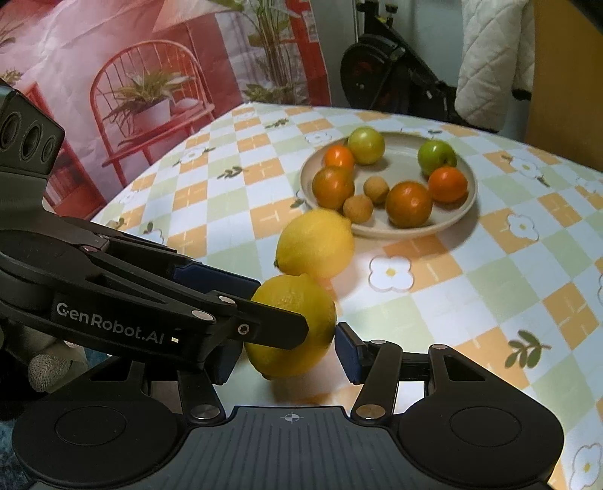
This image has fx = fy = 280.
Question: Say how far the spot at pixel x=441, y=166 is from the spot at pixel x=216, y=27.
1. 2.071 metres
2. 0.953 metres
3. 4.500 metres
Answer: 2

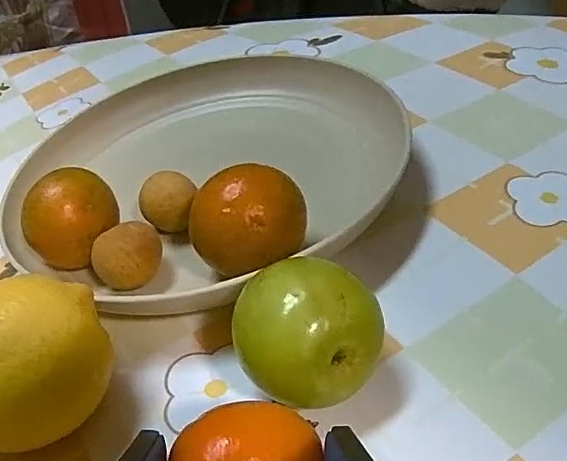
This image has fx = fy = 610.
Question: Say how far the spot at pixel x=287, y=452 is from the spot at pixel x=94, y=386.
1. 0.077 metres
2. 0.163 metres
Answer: 1

